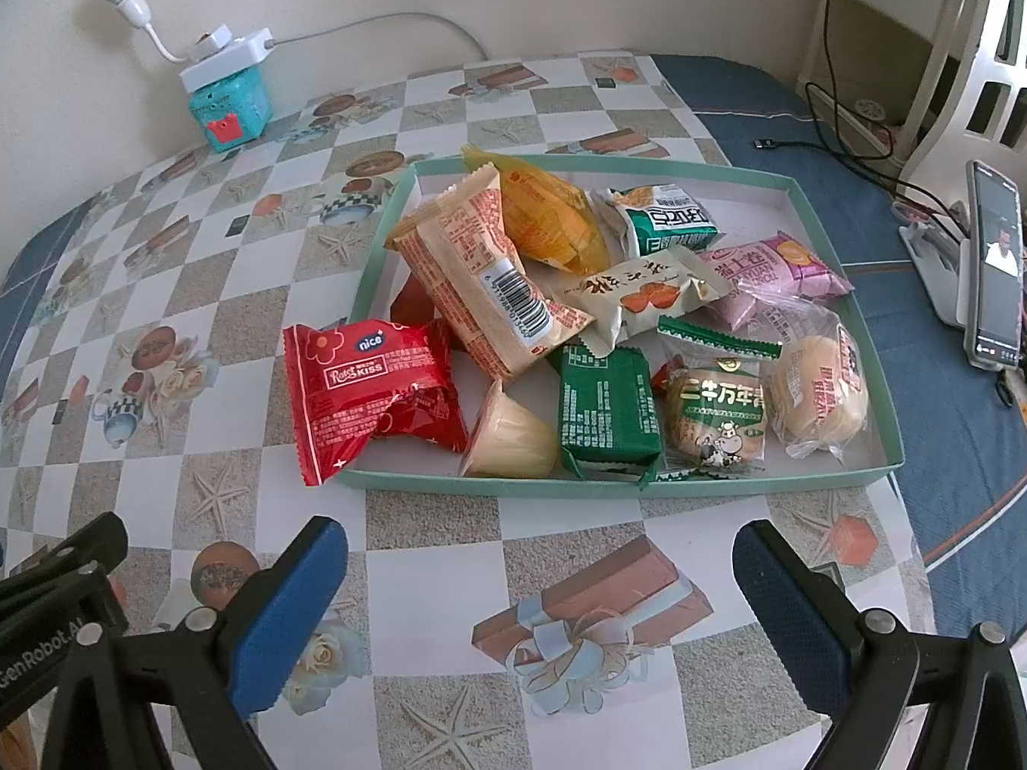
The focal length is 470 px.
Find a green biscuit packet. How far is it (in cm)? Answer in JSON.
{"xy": [609, 433], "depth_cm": 18.2}
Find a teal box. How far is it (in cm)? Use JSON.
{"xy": [231, 108], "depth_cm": 36.8}
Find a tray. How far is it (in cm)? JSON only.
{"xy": [748, 204], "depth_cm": 31.4}
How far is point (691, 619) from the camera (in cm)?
18.0
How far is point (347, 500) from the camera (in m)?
0.217
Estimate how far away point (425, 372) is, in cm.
20.4
